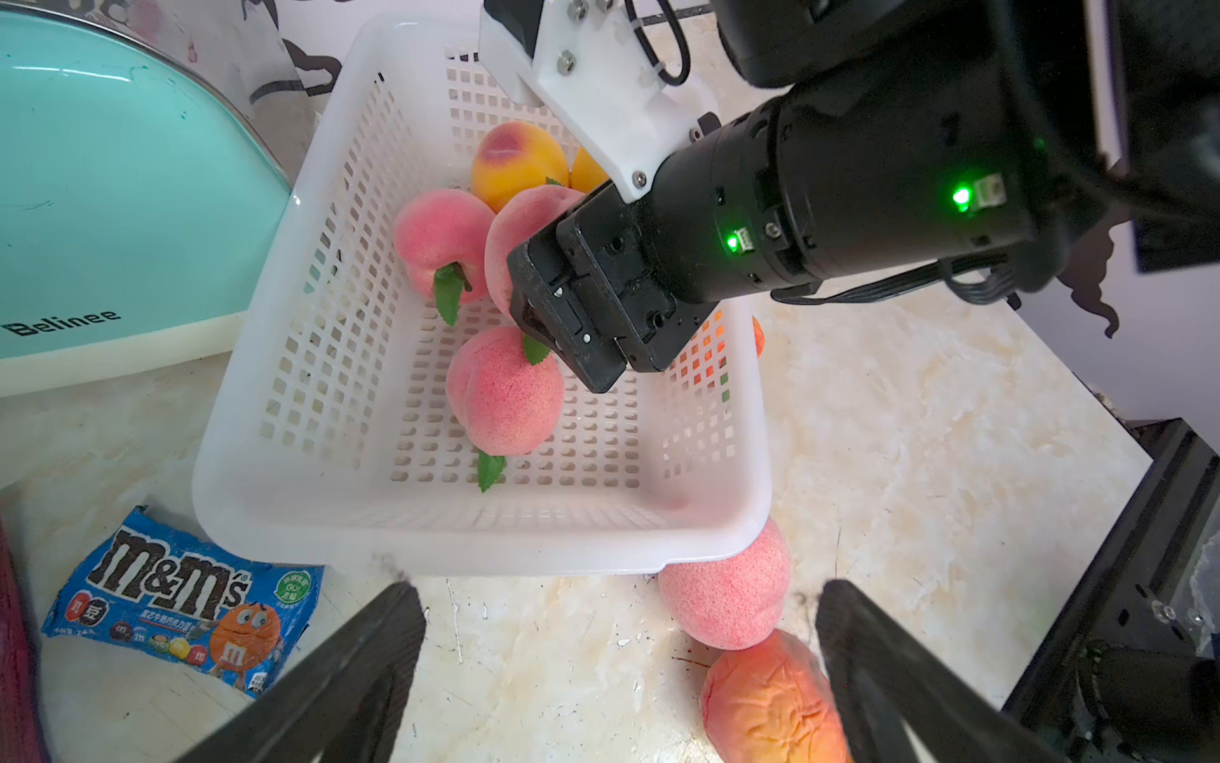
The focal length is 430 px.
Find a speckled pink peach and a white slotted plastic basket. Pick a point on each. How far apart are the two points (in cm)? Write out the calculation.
Speckled pink peach: pixel (506, 395), depth ≈ 24.3 cm
White slotted plastic basket: pixel (337, 451), depth ≈ 24.5 cm
Difference in the image plane ≈ 10.2 cm
Depth difference = 24.5 - 24.3 = 0.2 cm
Straight-line distance = √(difference in the image plane² + depth difference²) = √(10.2² + 0.2²) = 10.2 cm
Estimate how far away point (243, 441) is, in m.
0.184
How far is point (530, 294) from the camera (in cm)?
16.6
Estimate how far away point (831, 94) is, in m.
0.105
